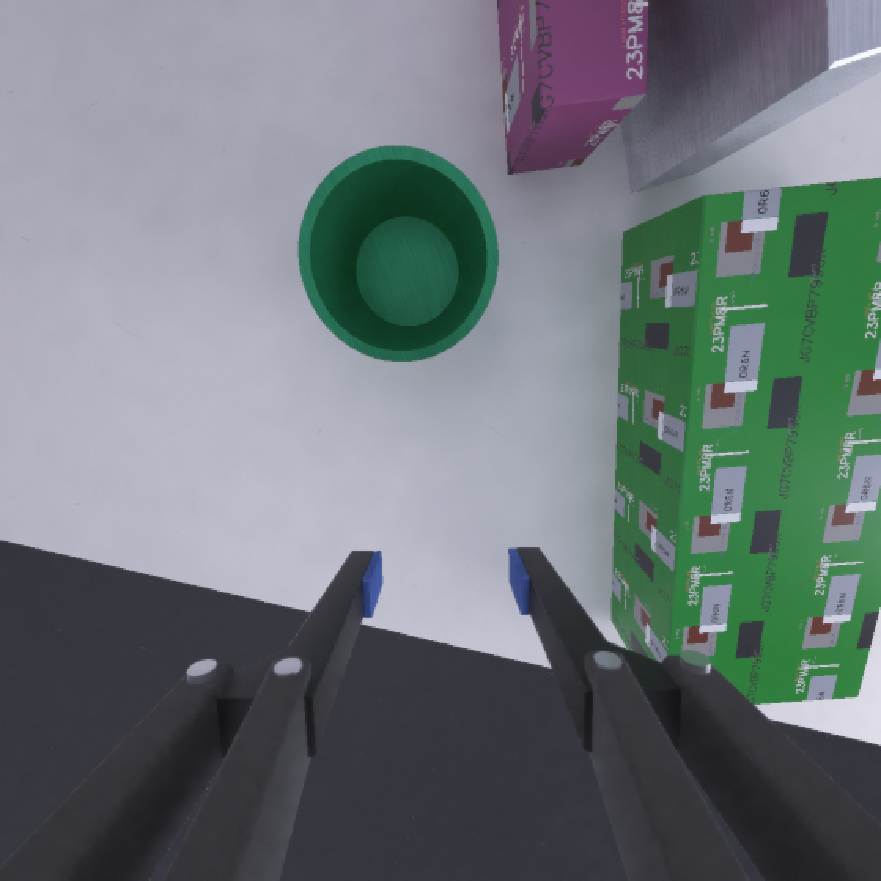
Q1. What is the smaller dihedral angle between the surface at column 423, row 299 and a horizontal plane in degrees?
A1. about 0°

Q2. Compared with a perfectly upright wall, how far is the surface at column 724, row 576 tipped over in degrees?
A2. about 90°

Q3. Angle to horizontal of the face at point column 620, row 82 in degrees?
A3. about 0°

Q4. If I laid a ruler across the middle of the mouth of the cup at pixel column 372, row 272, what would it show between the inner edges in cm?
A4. about 7cm

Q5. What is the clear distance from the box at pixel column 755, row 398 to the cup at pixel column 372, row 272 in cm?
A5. about 7cm

